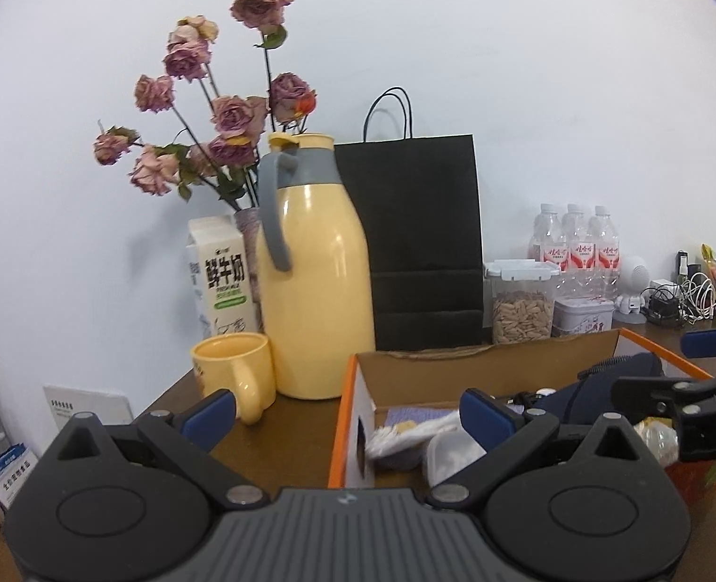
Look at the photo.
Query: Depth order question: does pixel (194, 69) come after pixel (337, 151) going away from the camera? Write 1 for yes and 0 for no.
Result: 0
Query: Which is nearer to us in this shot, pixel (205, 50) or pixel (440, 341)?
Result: pixel (205, 50)
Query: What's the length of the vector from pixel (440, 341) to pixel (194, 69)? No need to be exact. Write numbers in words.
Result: five hundred twenty-seven millimetres
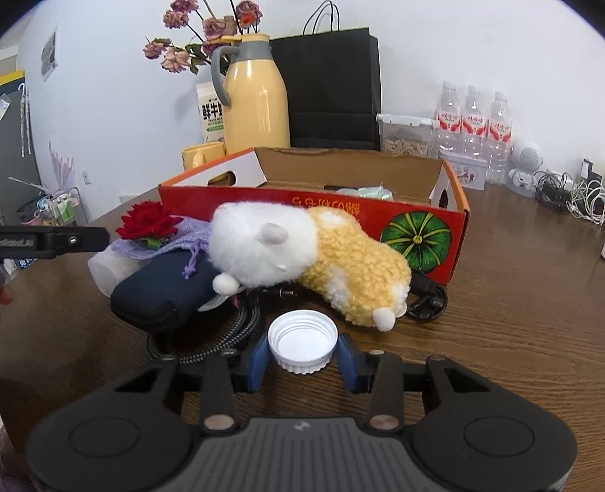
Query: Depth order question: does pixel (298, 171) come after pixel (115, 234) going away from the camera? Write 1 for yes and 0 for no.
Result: 1
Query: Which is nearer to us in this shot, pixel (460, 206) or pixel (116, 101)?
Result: pixel (460, 206)
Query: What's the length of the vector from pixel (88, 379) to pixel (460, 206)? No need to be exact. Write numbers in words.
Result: three hundred twenty-three millimetres
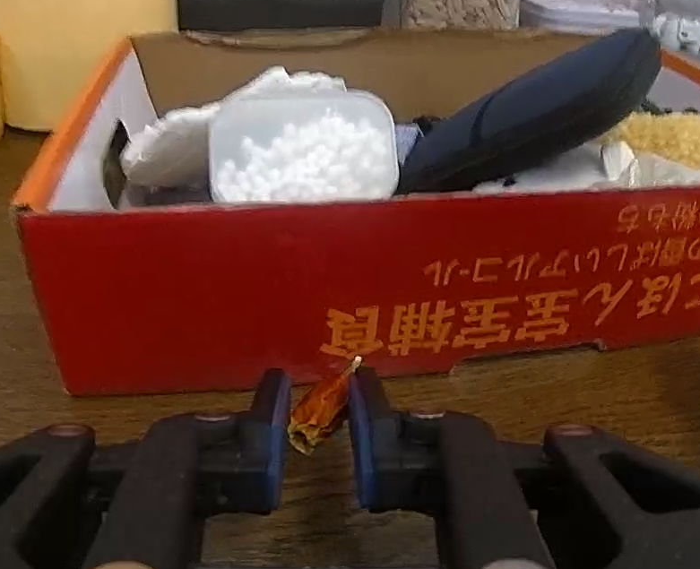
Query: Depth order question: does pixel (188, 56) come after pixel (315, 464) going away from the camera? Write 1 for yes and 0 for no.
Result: 1
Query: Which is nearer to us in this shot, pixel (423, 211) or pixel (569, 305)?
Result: pixel (423, 211)
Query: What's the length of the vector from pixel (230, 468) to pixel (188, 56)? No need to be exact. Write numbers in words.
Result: three hundred twenty-two millimetres
